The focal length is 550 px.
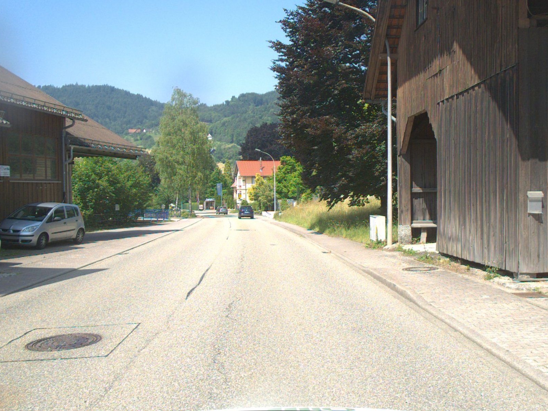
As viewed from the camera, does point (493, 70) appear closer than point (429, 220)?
Yes

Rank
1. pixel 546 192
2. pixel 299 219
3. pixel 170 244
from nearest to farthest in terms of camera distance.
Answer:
1. pixel 546 192
2. pixel 170 244
3. pixel 299 219

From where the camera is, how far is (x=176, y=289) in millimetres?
9836

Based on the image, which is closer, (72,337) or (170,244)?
(72,337)

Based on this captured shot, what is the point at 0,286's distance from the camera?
10.9 metres

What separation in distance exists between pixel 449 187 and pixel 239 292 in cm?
591

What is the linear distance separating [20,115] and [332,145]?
12.8 metres

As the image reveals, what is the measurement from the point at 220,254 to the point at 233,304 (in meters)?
8.02

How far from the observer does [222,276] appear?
462 inches

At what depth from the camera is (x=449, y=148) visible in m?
12.7

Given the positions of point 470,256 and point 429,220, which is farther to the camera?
point 429,220

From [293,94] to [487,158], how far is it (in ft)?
47.9

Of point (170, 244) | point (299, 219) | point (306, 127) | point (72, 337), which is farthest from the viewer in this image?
point (299, 219)

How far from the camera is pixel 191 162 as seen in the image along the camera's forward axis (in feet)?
250

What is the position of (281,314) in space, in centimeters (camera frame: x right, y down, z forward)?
(10, 144, 770)

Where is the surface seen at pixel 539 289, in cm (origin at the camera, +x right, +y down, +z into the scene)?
(433, 130, 896)

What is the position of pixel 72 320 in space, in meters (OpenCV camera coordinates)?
(-2.69, 1.47, 7.44)

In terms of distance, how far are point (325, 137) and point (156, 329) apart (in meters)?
17.4

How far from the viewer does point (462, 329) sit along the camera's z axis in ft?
22.3

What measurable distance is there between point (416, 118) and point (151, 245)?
37.4 feet

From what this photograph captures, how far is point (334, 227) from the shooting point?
25.5 metres

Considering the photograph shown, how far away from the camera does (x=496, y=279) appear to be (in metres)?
9.75

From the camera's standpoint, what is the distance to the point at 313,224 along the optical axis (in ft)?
104
